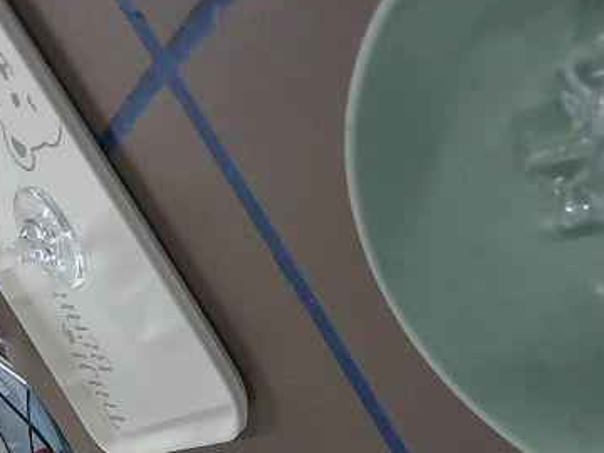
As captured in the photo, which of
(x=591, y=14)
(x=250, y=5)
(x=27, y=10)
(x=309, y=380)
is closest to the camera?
(x=591, y=14)

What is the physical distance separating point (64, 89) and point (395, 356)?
0.695ft

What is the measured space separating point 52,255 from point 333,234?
0.244 metres

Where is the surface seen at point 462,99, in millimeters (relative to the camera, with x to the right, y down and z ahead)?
(38, -30, 197)

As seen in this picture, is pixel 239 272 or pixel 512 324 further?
pixel 239 272

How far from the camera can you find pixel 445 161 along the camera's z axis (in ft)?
0.666

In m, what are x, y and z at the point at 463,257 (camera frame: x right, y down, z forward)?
(0.042, 0.008, 0.208)

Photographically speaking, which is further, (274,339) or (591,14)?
(274,339)

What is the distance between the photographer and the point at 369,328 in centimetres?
30.6

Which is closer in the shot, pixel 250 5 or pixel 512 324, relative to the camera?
pixel 512 324

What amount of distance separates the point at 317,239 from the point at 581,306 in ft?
0.378

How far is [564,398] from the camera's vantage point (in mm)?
201

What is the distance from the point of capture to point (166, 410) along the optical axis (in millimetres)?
468

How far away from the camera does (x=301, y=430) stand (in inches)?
14.69

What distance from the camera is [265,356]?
36.6 cm

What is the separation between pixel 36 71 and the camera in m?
0.379

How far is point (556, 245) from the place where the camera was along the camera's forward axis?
21.2 centimetres

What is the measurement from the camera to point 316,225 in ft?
0.990

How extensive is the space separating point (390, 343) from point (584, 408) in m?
0.110

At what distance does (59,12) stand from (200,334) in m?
0.165

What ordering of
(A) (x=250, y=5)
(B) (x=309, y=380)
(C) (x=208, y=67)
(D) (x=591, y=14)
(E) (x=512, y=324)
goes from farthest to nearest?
(B) (x=309, y=380) → (C) (x=208, y=67) → (A) (x=250, y=5) → (E) (x=512, y=324) → (D) (x=591, y=14)

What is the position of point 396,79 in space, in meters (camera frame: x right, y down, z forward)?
(0.021, -0.033, 0.183)

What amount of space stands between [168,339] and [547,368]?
0.259 m
